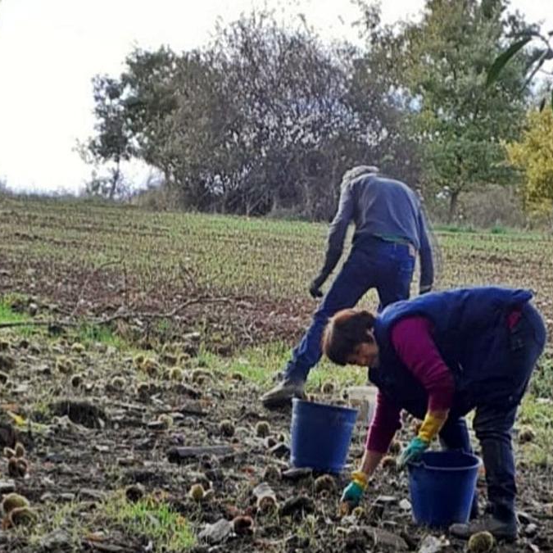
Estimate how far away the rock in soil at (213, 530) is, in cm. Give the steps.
Endpoints: (198, 537), (233, 525)
Real span ≈ 11.5 cm
Span in pixels = sqrt((233 - 198)^2 + (537 - 525)^2) = 37 px
Focal length ≈ 1000 px
Distance from the camera = focal length * real span / span in pixels = 1000 * 11.5 / 37 = 310.8 cm
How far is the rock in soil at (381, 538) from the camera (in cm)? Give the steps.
Endpoints: (353, 527), (408, 549)
Real span ≈ 18.6 cm
Span in pixels = sqrt((408 - 353)^2 + (549 - 527)^2) = 59 px
Distance from the camera = focal length * real span / span in pixels = 1000 * 18.6 / 59 = 315.3 cm
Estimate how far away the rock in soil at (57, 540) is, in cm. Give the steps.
Endpoints: (41, 545), (70, 545)
Real span ≈ 8.6 cm
Span in pixels = 70 - 41 = 29 px
Distance from the camera = focal length * real span / span in pixels = 1000 * 8.6 / 29 = 296.6 cm
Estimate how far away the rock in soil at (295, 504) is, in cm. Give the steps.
Endpoints: (279, 507), (312, 504)
Real span ≈ 11.3 cm
Span in pixels = sqrt((312 - 279)^2 + (507 - 504)^2) = 33 px
Distance from the camera = focal length * real span / span in pixels = 1000 * 11.3 / 33 = 342.4 cm
